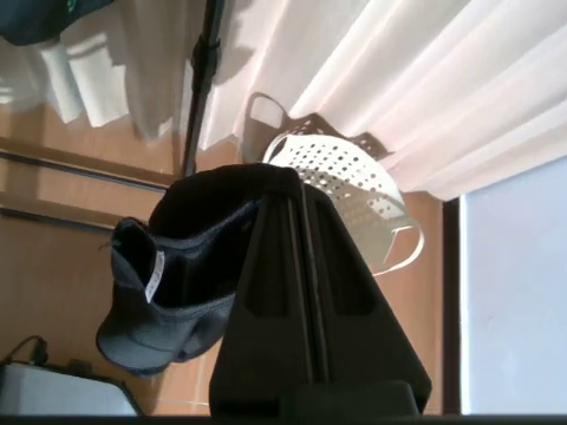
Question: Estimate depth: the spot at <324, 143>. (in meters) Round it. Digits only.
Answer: 1.06

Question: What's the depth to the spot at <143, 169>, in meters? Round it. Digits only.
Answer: 1.20

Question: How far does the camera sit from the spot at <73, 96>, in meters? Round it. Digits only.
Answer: 1.06

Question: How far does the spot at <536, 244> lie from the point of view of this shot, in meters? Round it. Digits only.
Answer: 1.09

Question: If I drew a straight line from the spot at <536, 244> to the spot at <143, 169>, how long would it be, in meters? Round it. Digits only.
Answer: 1.19

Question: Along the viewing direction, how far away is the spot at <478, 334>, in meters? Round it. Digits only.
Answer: 1.22

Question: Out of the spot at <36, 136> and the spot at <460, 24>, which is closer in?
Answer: spot at <460, 24>

